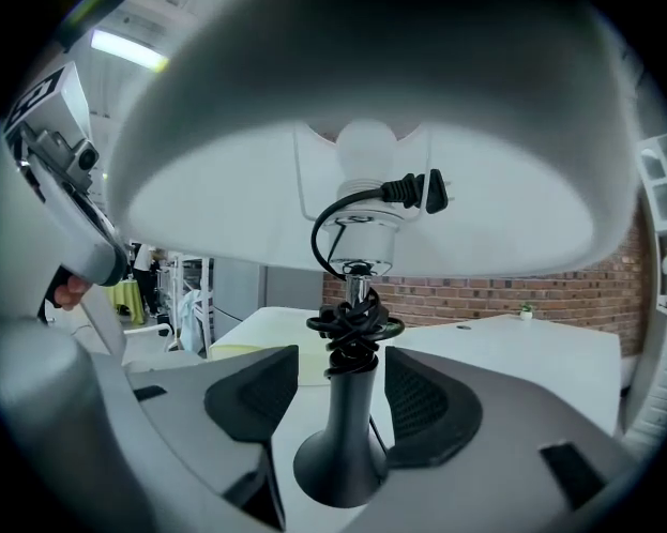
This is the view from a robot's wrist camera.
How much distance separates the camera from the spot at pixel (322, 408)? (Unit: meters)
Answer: I'd say 0.188 meters.
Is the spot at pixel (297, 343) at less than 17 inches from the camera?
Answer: Yes
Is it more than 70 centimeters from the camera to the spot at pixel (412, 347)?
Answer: No
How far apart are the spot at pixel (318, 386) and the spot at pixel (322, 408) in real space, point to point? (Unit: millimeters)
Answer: Roughly 47 millimeters in a straight line.
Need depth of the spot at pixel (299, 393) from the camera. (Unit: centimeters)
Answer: I'd say 21.6 centimeters.
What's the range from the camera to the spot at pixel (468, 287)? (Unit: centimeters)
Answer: It's about 74.2 centimeters away.
